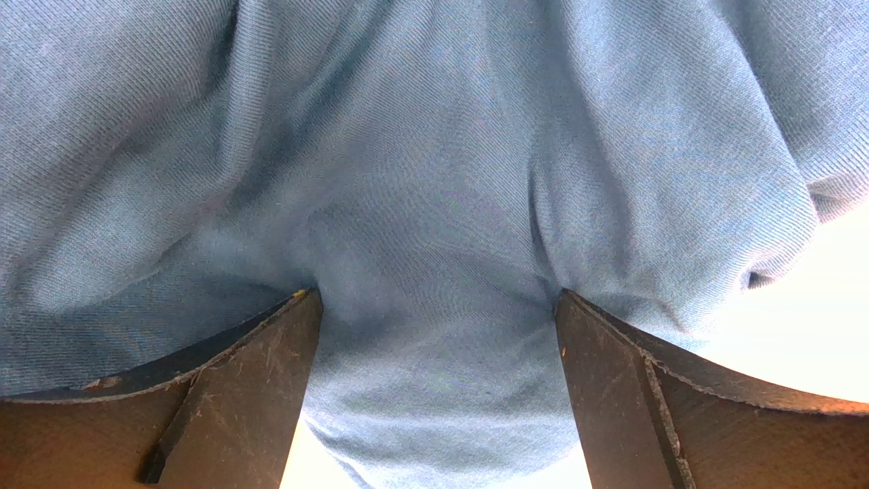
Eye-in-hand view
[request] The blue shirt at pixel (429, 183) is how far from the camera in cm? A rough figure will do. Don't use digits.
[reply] thirteen centimetres
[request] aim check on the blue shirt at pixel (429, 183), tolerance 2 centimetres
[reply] no
